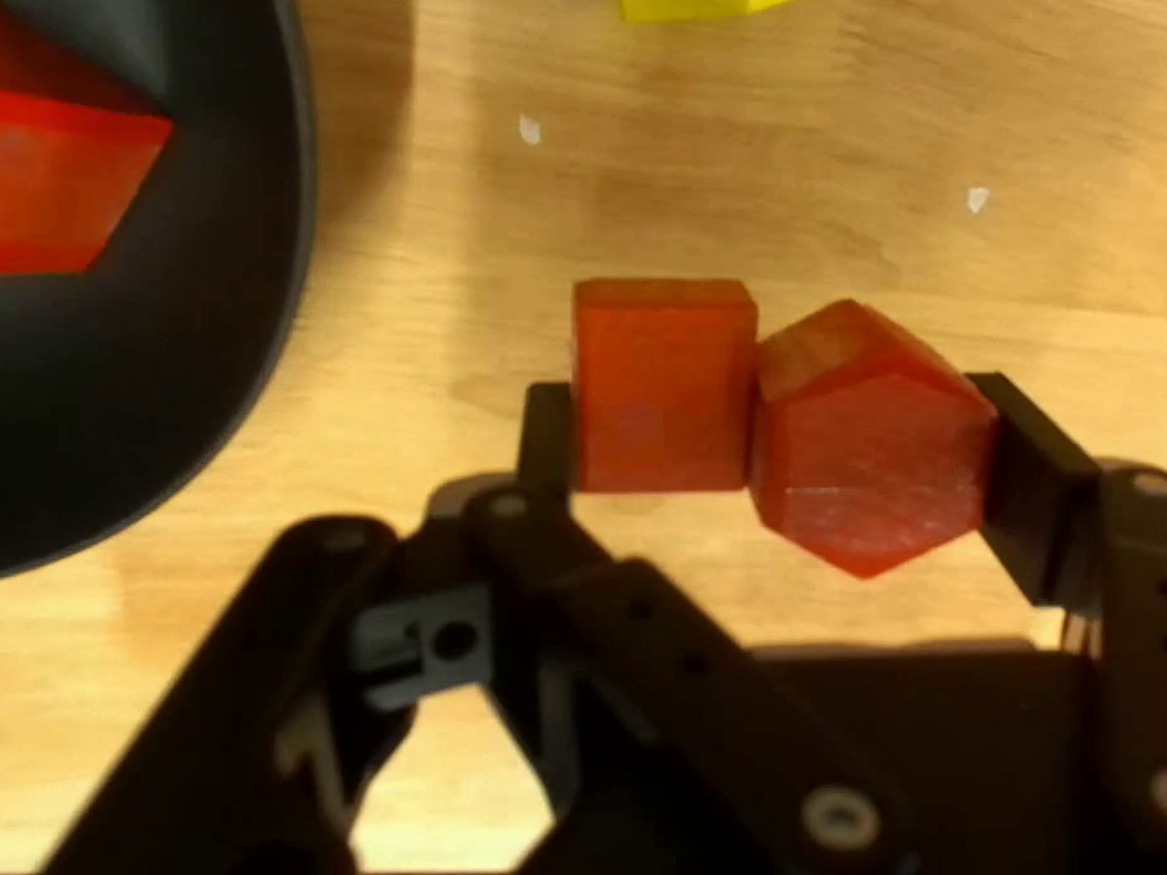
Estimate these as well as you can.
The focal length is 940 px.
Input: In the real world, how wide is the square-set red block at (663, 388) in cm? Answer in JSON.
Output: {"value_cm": 2.8}
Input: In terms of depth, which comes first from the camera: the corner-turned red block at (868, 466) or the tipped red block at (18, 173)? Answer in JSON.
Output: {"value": "corner-turned red block"}
